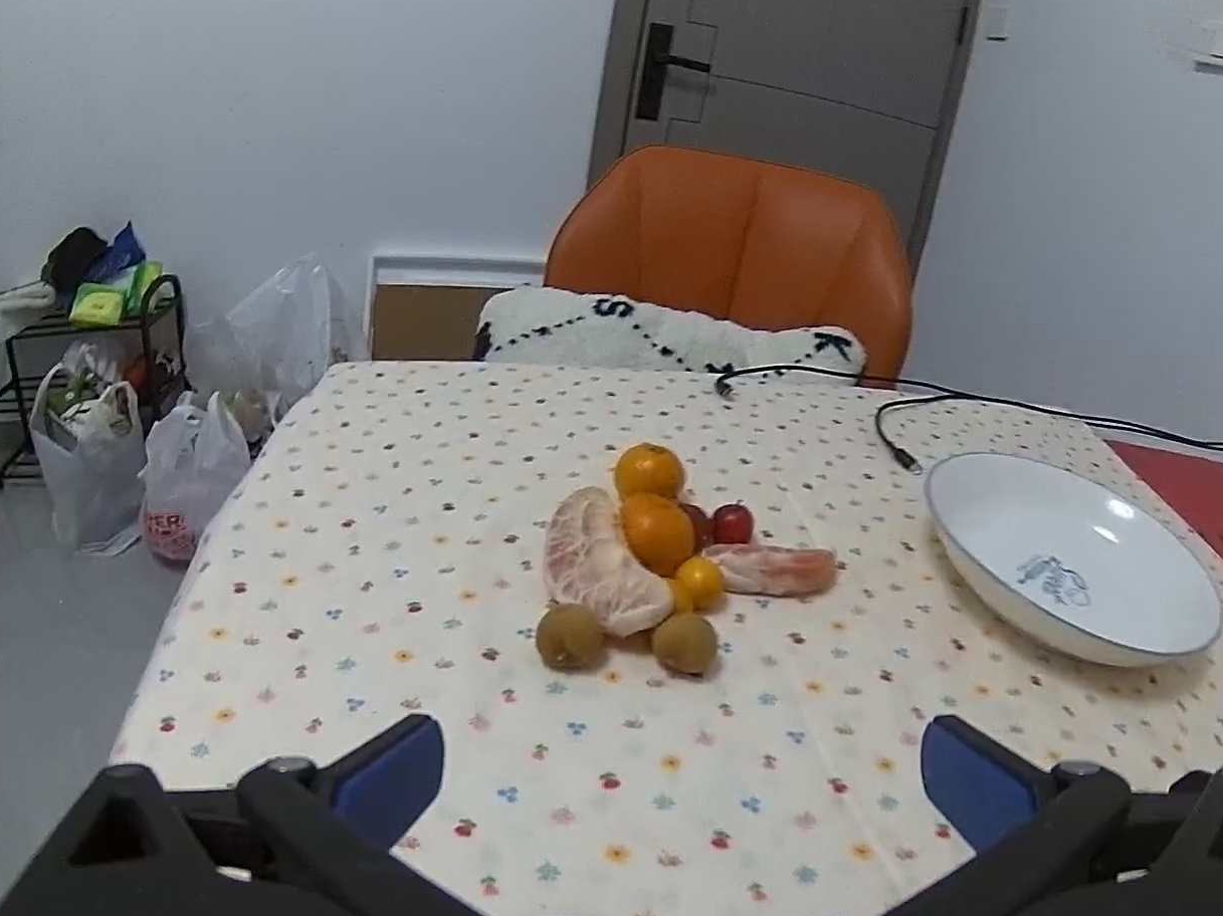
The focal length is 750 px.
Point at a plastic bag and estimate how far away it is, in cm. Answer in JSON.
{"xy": [199, 456], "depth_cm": 119.2}
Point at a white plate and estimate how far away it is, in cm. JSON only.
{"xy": [1086, 574], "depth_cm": 43.0}
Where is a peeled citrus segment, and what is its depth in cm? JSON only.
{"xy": [590, 568], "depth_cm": 33.0}
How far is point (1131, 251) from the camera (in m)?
1.104
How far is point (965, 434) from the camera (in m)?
0.601
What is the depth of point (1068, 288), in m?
1.283
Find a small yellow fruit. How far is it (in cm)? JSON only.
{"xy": [701, 578], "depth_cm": 34.5}
